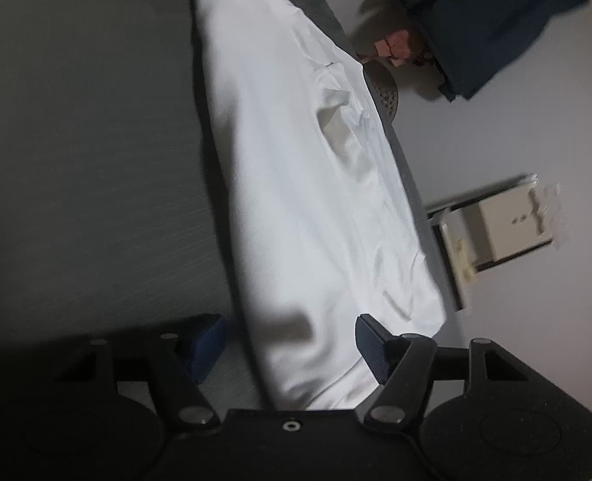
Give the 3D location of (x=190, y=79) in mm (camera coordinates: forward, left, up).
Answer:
(193, 71, 109)

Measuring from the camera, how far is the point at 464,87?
113.8cm

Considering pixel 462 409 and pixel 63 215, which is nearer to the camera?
pixel 462 409

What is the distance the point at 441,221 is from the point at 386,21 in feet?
3.193

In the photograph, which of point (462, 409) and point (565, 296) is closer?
point (462, 409)

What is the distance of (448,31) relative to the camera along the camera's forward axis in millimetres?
975

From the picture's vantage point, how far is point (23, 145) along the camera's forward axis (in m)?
0.100

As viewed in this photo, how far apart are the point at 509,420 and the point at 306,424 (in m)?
0.043

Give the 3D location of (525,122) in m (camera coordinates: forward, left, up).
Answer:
(1.213, -1.114, 0.577)

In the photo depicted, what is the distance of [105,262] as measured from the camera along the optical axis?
124 mm

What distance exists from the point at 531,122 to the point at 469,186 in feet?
1.563

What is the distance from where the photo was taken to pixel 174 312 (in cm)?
14.4

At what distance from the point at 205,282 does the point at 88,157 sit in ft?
0.285

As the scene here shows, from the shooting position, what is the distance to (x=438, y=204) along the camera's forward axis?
1551mm

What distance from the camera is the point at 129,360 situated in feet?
0.257

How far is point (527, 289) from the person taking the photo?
138.0 cm

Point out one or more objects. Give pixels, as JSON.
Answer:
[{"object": "long narrow strip", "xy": [308, 203]}]

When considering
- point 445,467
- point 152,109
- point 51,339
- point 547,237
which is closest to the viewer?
point 445,467
